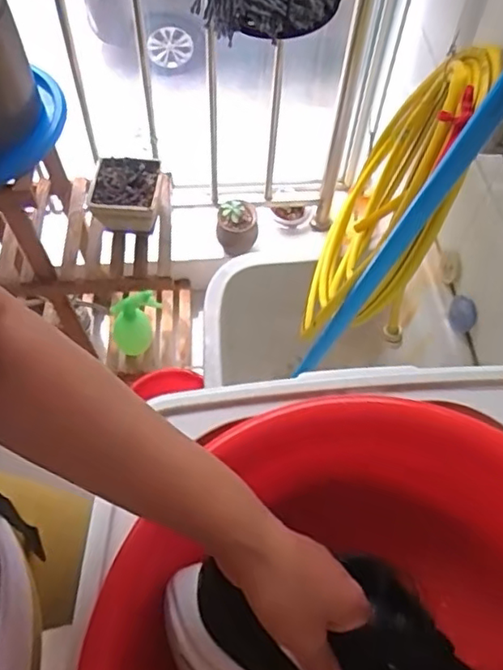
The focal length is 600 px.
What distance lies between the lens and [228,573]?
0.394 meters

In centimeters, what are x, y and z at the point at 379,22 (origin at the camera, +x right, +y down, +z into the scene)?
(28.3, -68.9, 123.6)

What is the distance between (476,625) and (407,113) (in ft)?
2.428

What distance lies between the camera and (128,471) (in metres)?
0.376

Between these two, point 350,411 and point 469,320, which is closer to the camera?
point 350,411

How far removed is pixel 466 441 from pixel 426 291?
52.2 centimetres

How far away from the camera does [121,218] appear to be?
100.0cm

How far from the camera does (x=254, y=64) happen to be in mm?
1446

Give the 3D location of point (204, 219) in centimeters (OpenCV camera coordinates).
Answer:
(-11.0, -27.4, 136.4)

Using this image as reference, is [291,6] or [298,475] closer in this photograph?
[298,475]

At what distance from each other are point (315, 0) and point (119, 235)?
1.699ft

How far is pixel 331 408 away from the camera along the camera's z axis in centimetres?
48.1

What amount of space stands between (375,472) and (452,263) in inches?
21.24

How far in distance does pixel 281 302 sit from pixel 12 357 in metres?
1.089

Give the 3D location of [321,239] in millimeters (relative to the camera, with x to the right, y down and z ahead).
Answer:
(167, -235, 1423)

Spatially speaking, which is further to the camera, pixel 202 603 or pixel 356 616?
pixel 202 603

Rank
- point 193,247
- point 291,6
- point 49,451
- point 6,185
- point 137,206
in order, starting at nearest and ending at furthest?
point 49,451, point 291,6, point 6,185, point 137,206, point 193,247

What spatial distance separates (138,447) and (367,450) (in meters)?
0.196

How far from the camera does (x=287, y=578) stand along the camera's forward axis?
37.6cm

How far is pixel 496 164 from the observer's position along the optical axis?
2.515 ft

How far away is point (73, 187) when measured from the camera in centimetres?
112.8

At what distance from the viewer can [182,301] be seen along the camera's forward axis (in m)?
1.443

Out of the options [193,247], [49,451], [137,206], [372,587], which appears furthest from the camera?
[193,247]
